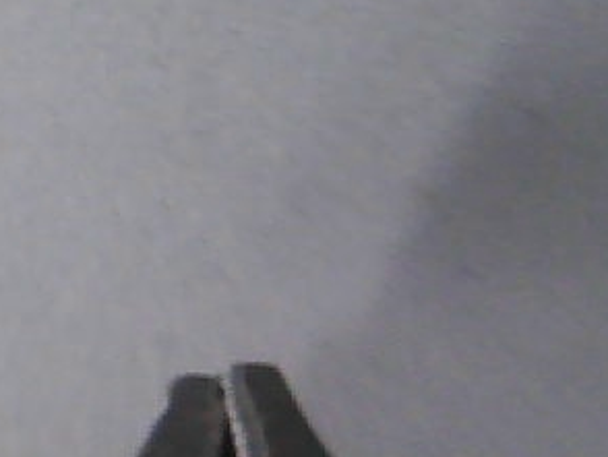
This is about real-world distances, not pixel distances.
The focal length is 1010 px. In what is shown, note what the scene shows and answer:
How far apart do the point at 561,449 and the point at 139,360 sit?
0.251ft

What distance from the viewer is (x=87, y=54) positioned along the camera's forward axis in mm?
186

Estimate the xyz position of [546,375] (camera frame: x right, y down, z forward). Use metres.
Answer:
(0.042, 0.025, 0.184)

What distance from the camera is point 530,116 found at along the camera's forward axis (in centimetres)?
18.4

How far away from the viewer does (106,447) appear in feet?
0.63

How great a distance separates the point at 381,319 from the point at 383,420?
18 mm

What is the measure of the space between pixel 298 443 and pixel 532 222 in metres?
0.10

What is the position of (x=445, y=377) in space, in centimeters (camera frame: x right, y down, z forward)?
(2.5, 2.6, 18.6)

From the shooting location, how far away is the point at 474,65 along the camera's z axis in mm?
184

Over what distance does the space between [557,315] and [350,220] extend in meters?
0.04

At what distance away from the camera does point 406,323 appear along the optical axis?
7.34 inches

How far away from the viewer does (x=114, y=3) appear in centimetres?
18.6

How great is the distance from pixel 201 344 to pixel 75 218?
0.110 ft

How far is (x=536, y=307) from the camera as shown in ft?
0.60

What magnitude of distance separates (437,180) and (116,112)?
6.1cm

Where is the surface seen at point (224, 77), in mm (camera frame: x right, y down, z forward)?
(-15, -28, 186)

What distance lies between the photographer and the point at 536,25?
183 millimetres

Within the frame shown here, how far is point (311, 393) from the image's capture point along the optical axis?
189mm
